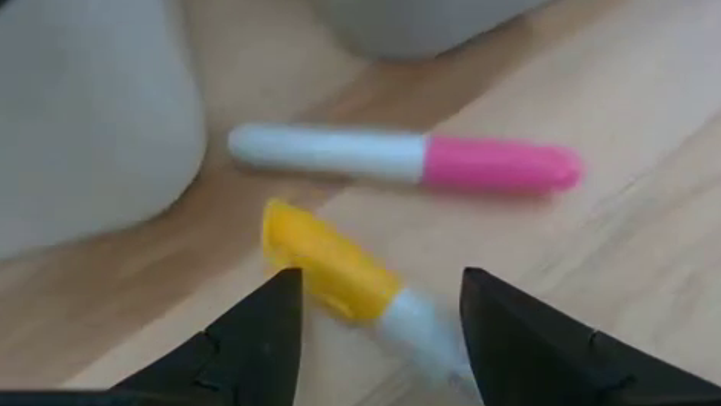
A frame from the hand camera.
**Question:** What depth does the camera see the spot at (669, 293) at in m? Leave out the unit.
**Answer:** 0.125

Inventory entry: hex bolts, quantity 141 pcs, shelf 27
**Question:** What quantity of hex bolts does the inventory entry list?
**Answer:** The entry lists 141 pcs of hex bolts.

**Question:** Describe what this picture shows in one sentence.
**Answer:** Two pen-like markers, one with a pink end and one with a yellow end, lie on a wooden surface near two pale rounded objects, with dark gripper fingers at the bottom.

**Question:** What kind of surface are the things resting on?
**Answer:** A light wooden surface

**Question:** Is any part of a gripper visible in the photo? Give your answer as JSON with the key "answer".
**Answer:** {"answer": "yes"}

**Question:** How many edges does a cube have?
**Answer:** A cube has 12 edges.

